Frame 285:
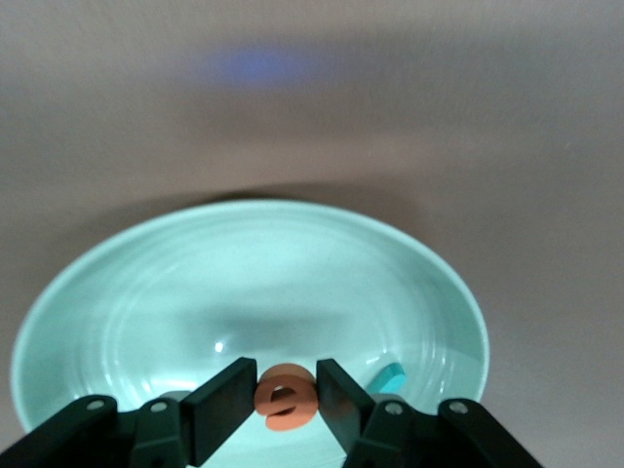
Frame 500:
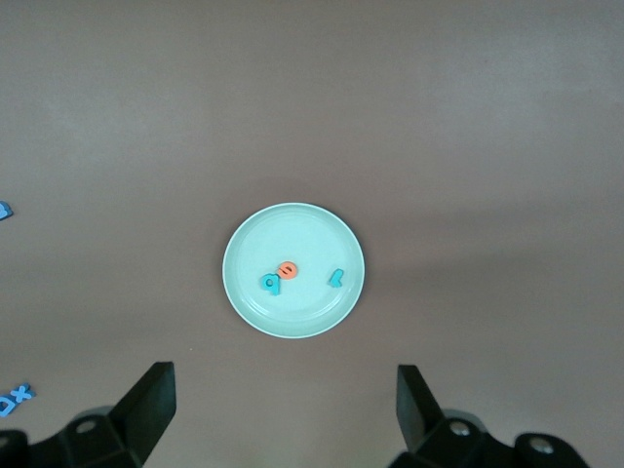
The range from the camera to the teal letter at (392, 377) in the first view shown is 191 millimetres.
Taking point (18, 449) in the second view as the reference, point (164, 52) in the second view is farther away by 390 millimetres.
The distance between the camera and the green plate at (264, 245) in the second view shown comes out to 540 millimetres.
